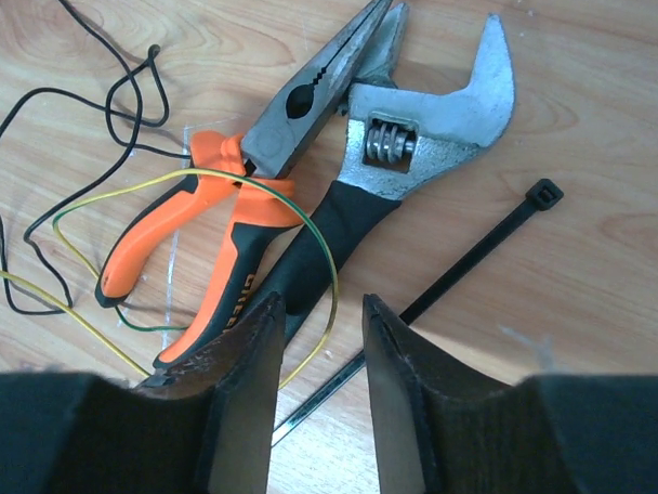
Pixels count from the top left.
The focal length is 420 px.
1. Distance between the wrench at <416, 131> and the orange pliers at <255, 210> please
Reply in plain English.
Best guess: 0.056m.
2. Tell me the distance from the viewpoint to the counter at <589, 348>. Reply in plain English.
It's roughly 0.132m from the lens.
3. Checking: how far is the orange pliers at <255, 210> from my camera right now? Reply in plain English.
Close to 0.137m.
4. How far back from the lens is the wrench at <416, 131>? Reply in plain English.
0.128m.
